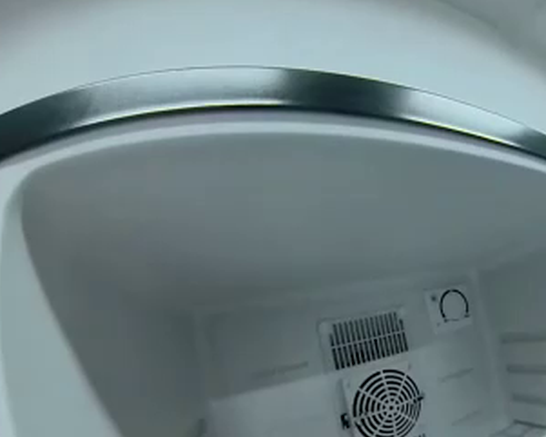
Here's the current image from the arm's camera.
the surface at (392, 160) compared to the surface at (214, 374), nearer	surface at (392, 160)
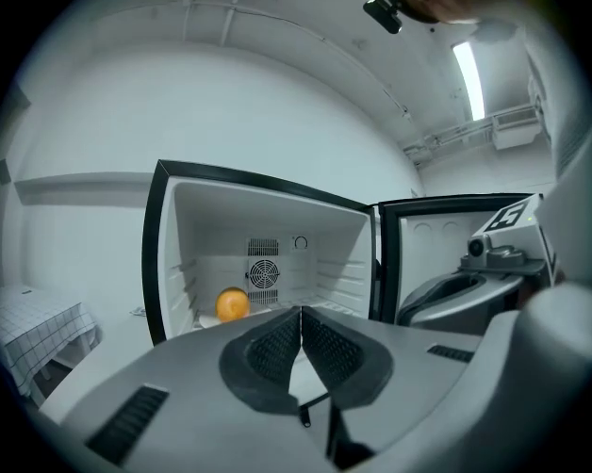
the surface at (317, 247) compared to the surface at (423, 246), nearer	surface at (423, 246)
